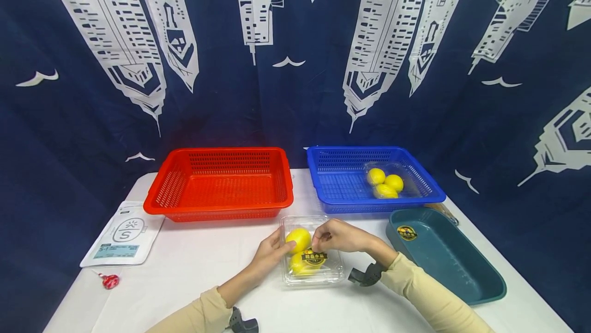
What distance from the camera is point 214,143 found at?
0.68 metres

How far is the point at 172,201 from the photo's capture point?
0.59 m

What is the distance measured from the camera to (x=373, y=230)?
1.957ft

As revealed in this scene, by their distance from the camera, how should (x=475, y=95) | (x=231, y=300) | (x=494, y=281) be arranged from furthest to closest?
1. (x=475, y=95)
2. (x=494, y=281)
3. (x=231, y=300)

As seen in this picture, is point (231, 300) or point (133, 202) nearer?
point (231, 300)

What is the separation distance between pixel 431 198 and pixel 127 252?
783 mm

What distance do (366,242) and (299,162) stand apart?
0.41m

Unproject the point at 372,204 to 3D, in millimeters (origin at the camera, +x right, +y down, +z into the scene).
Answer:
(236, 120, 629)

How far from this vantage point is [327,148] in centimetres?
72.9

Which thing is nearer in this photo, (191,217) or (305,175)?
(191,217)

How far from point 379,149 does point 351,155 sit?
96 millimetres

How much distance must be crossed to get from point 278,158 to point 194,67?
1.125 ft

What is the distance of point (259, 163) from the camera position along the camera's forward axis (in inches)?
29.13

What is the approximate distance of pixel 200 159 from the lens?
700 millimetres

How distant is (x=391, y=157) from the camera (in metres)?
0.76

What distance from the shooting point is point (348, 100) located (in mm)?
621

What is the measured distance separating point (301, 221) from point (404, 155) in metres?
0.45

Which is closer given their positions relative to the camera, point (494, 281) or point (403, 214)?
point (494, 281)

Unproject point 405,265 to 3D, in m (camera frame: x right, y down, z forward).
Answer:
(0.191, 0.180, 0.362)

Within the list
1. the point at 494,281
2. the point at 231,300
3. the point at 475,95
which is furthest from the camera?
the point at 475,95

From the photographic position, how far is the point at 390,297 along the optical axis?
46.8 cm

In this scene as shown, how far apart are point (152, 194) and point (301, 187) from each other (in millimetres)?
419

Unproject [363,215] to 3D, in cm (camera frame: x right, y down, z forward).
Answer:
(21.6, 15.7, 64.3)
